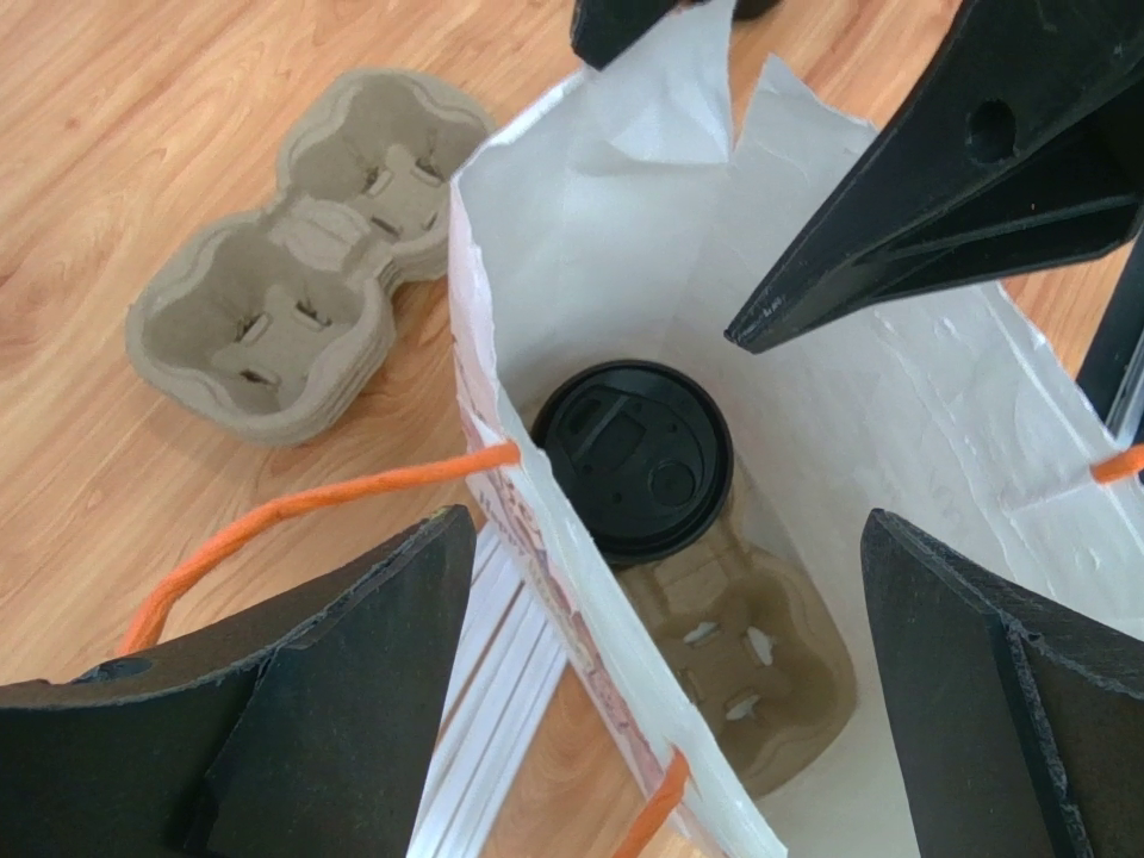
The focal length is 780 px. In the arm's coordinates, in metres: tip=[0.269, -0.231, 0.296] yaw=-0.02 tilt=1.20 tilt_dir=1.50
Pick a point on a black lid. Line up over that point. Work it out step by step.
Black lid: at (634, 460)
Where the gripper would land: (608, 638)
Gap right in the image ≈ 0.005 m
Gap up in the image ≈ 0.064 m
Image right, in the arm's axes = (cos(yaw), sin(yaw)) = (cos(-0.02), sin(-0.02)) = (1.000, -0.020)
Image up, in the arm's axes = (-sin(yaw), cos(yaw)) = (0.020, 1.000)
Move = gap right × image right + gap up × image up = 0.005 × (1.000, -0.020) + 0.064 × (0.020, 1.000) = (0.006, 0.064) m
New position = tip + move = (0.269, -0.231) + (0.006, 0.064) = (0.275, -0.167) m
Length of the move = √(0.006² + 0.064²) = 0.064 m
Lined up to begin with (within 0.02 m)? 0.064 ≥ 0.02, so no
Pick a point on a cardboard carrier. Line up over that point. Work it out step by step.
Cardboard carrier: at (758, 653)
Where the gripper would land: (608, 638)
Gap right in the image ≈ 0.078 m
Gap up in the image ≈ -0.007 m
Image right, in the arm's axes = (cos(yaw), sin(yaw)) = (cos(-0.02), sin(-0.02)) = (1.000, -0.020)
Image up, in the arm's axes = (-sin(yaw), cos(yaw)) = (0.020, 1.000)
Move = gap right × image right + gap up × image up = 0.078 × (1.000, -0.020) + (-0.007) × (0.020, 1.000) = (0.078, -0.009) m
New position = tip + move = (0.269, -0.231) + (0.078, -0.009) = (0.347, -0.240) m
Length of the move = √(0.078² + (-0.009)²) = 0.079 m
Lined up to begin with (within 0.02 m)? 0.079 ≥ 0.02, so no
